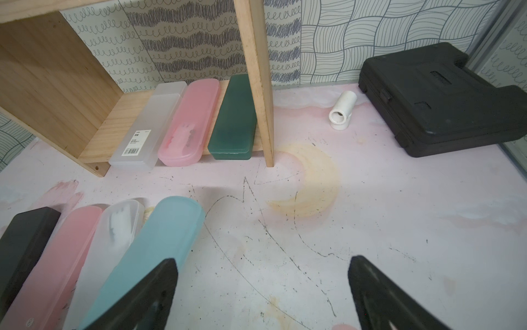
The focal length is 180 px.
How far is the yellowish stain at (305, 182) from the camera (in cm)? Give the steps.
True size ~ 14.3 cm
Edges: (299, 217), (312, 145)
Apparent size = sqrt((312 - 299)**2 + (217 - 145)**2) = 73 px
Depth = focal length * true size / apparent size = 180 * 14.3 / 73 = 35.3 cm
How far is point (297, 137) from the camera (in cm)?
40.3
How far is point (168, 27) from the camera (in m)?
0.457
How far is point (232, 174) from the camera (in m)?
0.372
